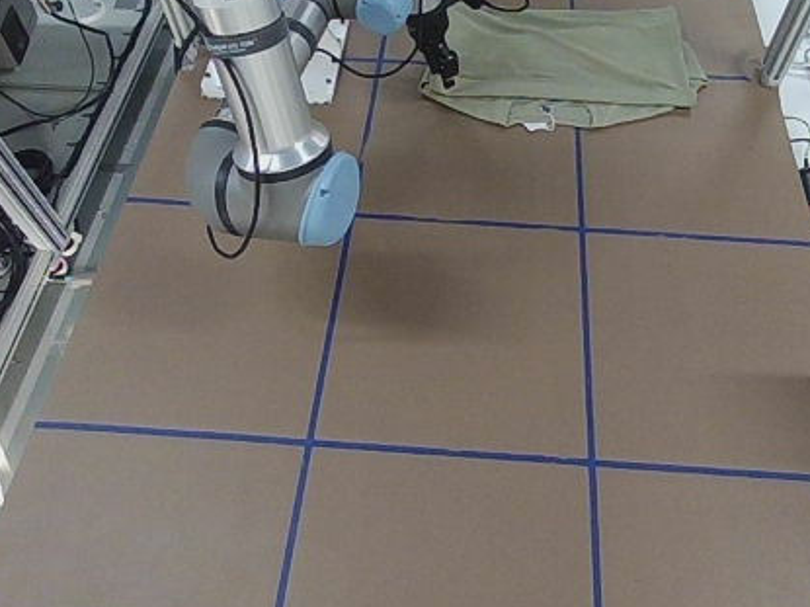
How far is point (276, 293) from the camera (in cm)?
115.5
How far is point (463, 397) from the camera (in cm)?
106.1
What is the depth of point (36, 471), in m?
0.999
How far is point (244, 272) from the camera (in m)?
1.185
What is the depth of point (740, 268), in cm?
118.9
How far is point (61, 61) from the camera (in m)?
2.530
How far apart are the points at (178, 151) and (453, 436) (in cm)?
73.8
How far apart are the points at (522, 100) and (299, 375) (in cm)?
67.9
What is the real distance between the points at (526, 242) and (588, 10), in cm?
64.6
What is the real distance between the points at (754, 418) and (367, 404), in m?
0.561
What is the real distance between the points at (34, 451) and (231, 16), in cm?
69.9
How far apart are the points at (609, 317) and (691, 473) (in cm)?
25.8
